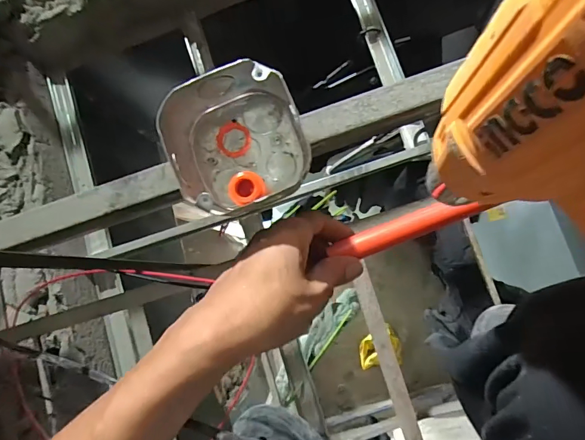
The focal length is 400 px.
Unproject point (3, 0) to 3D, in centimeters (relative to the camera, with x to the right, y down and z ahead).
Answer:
(-74.8, -56.7, 103.5)

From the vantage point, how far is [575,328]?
0.718 ft

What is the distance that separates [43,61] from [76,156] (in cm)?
27.7

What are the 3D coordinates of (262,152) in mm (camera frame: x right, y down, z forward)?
(-23, -51, 305)

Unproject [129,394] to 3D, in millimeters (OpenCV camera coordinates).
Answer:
(-86, 92, 211)

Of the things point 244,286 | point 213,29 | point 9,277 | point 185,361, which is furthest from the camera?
point 213,29

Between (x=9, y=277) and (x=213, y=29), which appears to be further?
(x=213, y=29)

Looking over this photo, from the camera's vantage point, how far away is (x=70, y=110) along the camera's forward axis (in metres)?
1.16

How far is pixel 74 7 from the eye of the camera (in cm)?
103.6

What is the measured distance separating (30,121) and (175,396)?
1.09m

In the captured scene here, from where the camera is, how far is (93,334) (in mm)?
934

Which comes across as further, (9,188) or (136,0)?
(136,0)

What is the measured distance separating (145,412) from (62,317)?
0.50 m

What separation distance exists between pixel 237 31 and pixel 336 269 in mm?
955

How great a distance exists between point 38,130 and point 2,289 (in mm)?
429

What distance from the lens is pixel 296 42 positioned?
3.640 feet

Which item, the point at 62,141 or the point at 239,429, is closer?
the point at 239,429

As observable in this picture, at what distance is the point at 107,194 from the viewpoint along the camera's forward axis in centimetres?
31.3

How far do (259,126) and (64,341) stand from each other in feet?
2.65

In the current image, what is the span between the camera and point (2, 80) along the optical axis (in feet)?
3.48

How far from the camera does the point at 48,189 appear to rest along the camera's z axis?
1.01 meters

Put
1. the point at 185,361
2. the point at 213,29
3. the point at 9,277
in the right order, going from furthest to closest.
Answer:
the point at 213,29
the point at 9,277
the point at 185,361

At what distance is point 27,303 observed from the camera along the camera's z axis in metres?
0.88
